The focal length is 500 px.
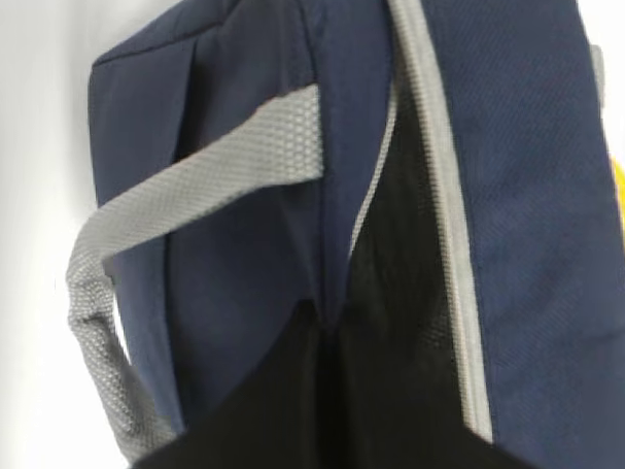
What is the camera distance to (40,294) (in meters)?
0.322

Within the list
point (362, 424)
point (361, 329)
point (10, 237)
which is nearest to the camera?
point (362, 424)

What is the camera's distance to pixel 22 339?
0.320m

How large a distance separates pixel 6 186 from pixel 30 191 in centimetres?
1.3

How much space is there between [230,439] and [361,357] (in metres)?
0.032

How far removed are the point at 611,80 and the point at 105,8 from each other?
0.406 metres

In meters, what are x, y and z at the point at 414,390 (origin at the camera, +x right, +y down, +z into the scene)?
(0.016, 0.025, 0.081)

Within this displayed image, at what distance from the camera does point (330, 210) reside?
0.337ft

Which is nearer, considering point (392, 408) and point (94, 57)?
point (392, 408)

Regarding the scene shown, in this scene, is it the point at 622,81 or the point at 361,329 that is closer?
the point at 361,329

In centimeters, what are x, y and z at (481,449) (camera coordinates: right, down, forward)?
(2.1, 2.6, 6.4)

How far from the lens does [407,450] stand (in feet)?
0.206

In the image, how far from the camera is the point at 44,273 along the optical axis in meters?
0.322

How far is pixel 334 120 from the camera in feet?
0.324

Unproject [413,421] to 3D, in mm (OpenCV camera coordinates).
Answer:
(14, 26, 72)

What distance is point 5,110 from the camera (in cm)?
31.0

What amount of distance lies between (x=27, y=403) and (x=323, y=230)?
0.302m

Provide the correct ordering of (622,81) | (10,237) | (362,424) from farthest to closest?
(622,81) → (10,237) → (362,424)

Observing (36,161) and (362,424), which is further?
(36,161)

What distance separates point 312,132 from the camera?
0.100m

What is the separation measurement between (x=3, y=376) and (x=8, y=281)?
0.191ft

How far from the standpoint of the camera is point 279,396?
0.078 metres

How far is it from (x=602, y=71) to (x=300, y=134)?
431 millimetres
